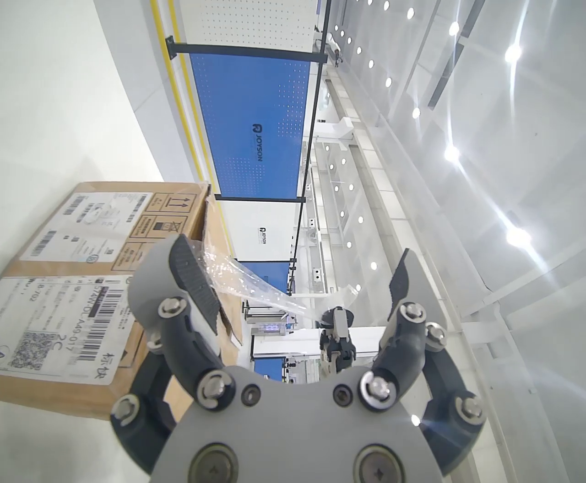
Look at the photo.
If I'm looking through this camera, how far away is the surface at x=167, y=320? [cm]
7.0 cm
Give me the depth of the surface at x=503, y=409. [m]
3.908 m
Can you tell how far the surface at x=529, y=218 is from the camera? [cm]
346.9 cm
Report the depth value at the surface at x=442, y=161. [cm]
524.9 cm
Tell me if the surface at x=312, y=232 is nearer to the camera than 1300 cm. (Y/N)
Y
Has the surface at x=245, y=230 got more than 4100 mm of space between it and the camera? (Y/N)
N
